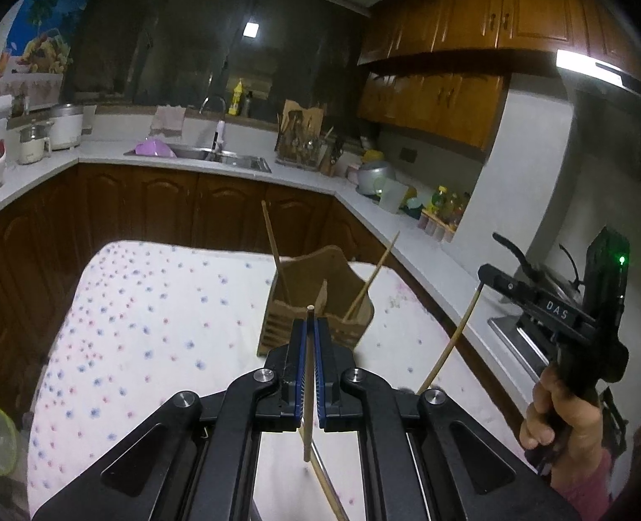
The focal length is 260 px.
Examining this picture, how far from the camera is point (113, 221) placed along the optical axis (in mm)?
1040

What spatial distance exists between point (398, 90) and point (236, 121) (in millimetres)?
1054

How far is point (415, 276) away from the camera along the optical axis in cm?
76.0

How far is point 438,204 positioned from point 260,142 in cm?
119.3

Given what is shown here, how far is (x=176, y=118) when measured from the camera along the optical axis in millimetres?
1301

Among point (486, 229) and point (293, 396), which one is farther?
point (486, 229)

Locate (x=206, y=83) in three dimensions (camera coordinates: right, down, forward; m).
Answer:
(-0.780, -1.249, 1.375)

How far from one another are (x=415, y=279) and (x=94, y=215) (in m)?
1.547

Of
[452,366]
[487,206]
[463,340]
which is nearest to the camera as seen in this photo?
[452,366]

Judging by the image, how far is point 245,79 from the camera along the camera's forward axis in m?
1.450

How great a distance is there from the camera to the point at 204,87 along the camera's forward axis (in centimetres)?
138.4

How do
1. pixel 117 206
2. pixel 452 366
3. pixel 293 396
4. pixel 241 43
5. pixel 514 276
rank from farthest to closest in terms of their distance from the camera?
pixel 241 43 > pixel 117 206 > pixel 514 276 > pixel 452 366 > pixel 293 396

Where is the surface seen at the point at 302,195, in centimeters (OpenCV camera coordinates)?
(-9.0, -34.2, 132.2)

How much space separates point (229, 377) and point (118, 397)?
0.550 ft

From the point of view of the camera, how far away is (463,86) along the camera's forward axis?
0.840 metres

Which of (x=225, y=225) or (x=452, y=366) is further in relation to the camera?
(x=225, y=225)

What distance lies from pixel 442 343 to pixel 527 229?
1.750 ft

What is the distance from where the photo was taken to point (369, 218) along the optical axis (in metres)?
1.077

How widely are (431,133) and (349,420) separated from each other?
4.396 feet

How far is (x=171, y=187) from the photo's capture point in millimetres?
1076

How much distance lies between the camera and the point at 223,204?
1.216 metres

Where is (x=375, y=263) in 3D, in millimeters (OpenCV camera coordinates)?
(208, 11, 966)

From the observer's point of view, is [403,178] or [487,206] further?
[403,178]
